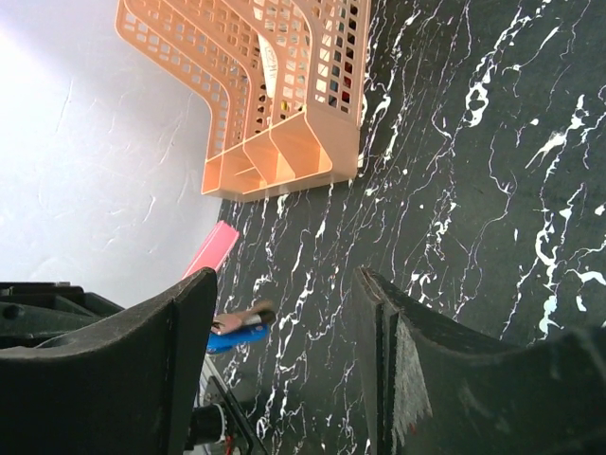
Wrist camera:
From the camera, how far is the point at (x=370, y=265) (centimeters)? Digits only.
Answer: 43.9
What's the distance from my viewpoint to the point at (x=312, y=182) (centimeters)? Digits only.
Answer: 52.6
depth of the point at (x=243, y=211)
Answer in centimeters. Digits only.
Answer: 74.3
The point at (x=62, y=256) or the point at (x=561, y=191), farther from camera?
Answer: point at (x=62, y=256)
